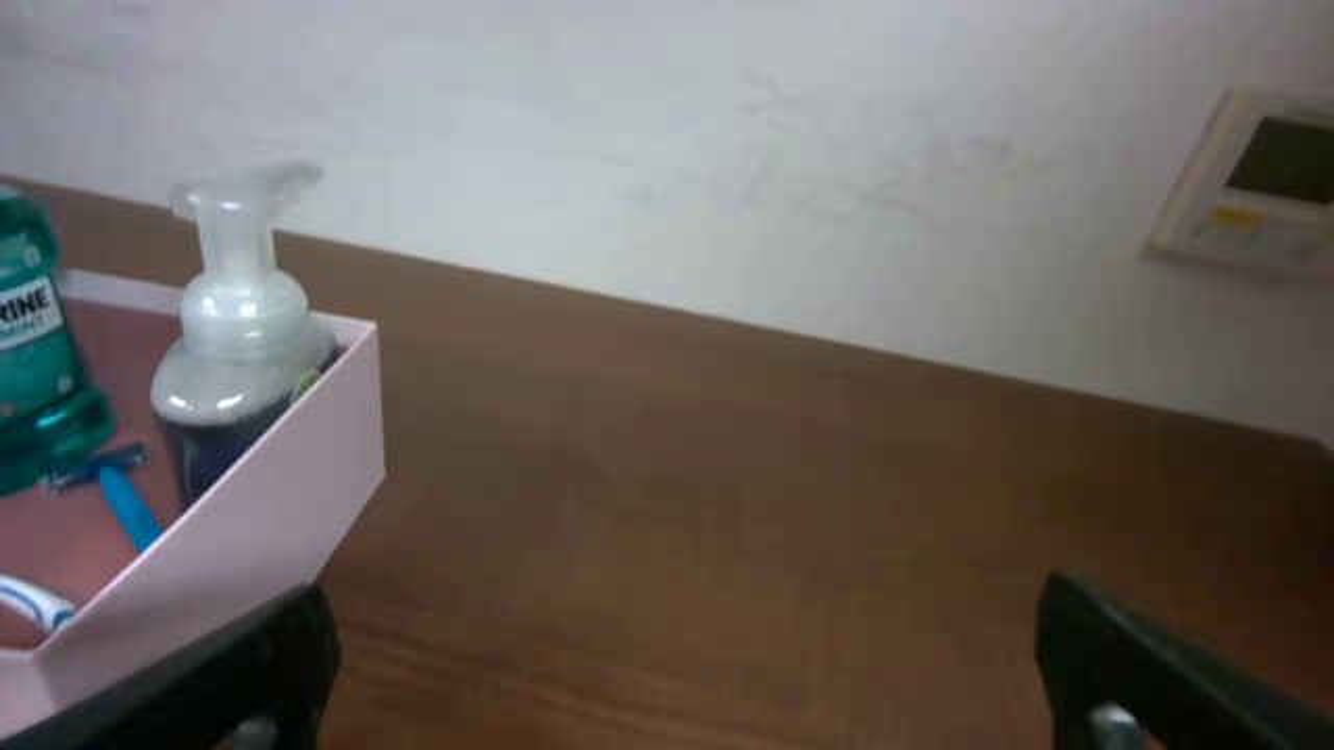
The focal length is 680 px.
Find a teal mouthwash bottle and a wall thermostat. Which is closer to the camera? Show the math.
Teal mouthwash bottle: pixel (57, 426), depth: about 32.3 cm
Wall thermostat: pixel (1247, 211), depth: about 53.0 cm
Comparison: 32.3 < 53.0
Answer: teal mouthwash bottle
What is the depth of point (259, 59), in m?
0.579
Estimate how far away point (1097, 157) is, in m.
0.535
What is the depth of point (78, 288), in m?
0.321
